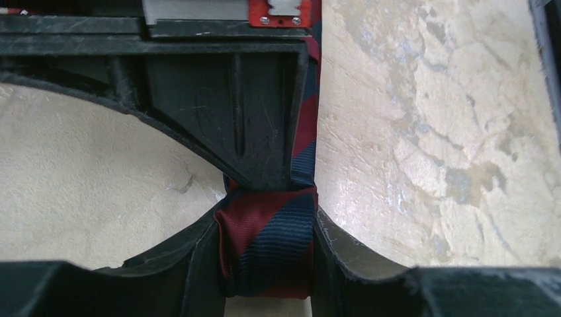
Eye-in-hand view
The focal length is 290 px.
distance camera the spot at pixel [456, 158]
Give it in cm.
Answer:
Depth: 19.2 centimeters.
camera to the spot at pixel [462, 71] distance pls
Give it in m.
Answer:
Close to 0.218 meters.
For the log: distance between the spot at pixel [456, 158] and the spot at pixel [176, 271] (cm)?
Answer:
Somewhere around 19.2 centimeters.
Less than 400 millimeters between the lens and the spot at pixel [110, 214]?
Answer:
yes
